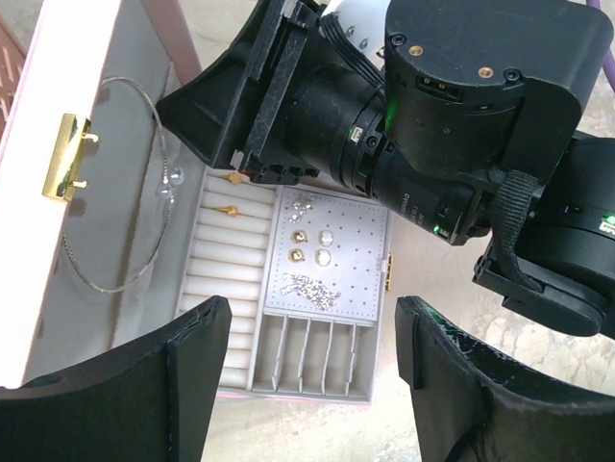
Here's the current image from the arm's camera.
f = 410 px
Depth-wise, which is further back, point (14, 440) or point (454, 96)?
(A) point (454, 96) (B) point (14, 440)
Answer:
(A) point (454, 96)
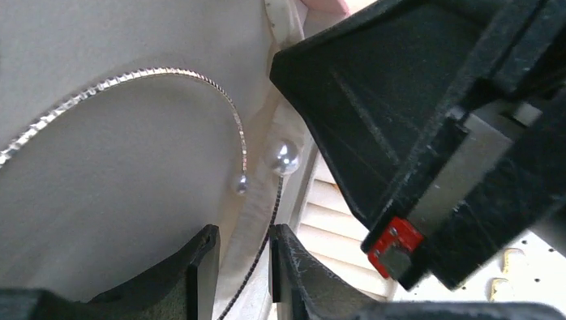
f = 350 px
Depth-wise, which is further back, point (388, 149) or point (221, 139)?
(A) point (388, 149) (B) point (221, 139)
Answer:
(B) point (221, 139)
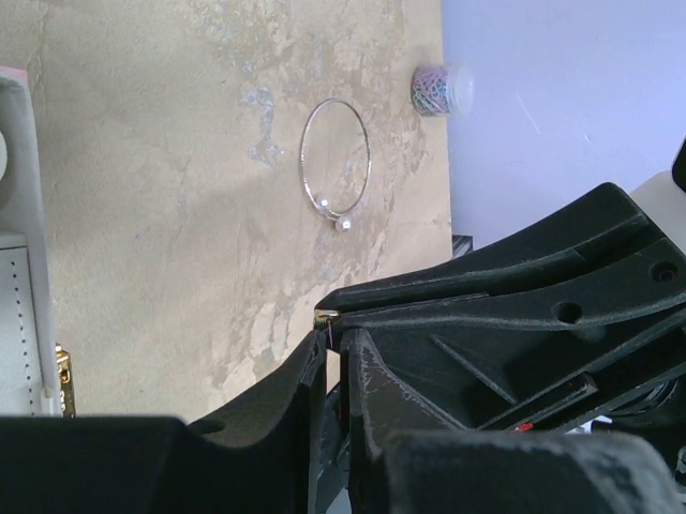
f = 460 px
Depth-wise, which is further back, point (272, 283) or point (8, 195)?
(A) point (8, 195) (B) point (272, 283)
Answer:
(B) point (272, 283)
